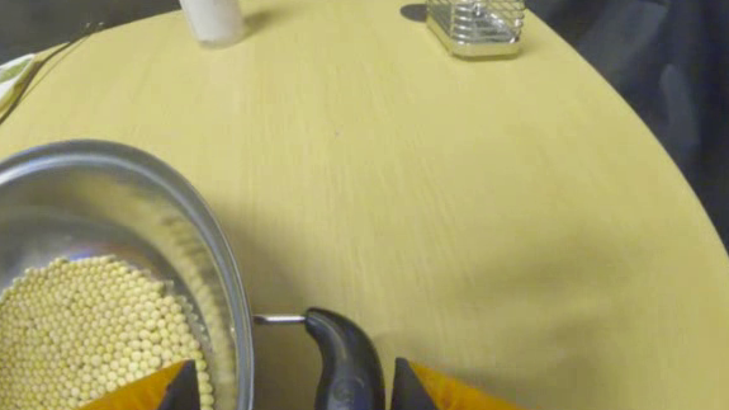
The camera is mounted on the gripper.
Input: What is the distance between the camera and the spot at [169, 409]?
1: 10.1 centimetres
2: 46.6 centimetres
3: 21.7 centimetres
Output: 1
Input: Which of the two, the spot at [99, 183] or the spot at [255, 59], is further from the camera?
1: the spot at [255, 59]
2: the spot at [99, 183]
Output: 1
Input: am i right that the spot at [566, 254] is further from camera than the spot at [549, 179]
1: Yes
2: No
Output: 2
Input: How far does the camera sit from the spot at [330, 301]?
1: 21.4 centimetres
2: 7.3 centimetres
3: 12.5 centimetres
4: 4.3 centimetres
Output: 1
